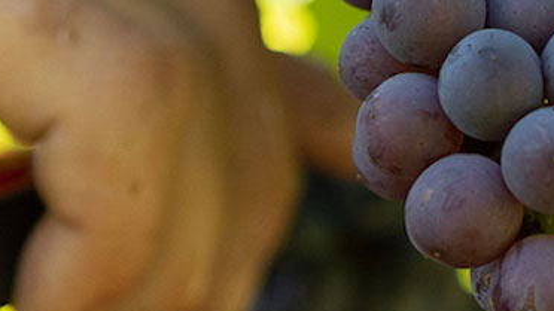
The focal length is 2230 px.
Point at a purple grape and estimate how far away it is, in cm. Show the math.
Location: (401, 133)
Edge pixels: (377, 192), (426, 73)
Size in the image = √((426 - 377)² + (192 - 73)²) = 129 px
Real size ≈ 1.9 cm
Depth = focal length · real size / size in the image = 2230 · 1.9 / 129 = 32.8 cm
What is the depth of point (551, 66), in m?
0.32
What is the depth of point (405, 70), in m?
0.34
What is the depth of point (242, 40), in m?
0.47
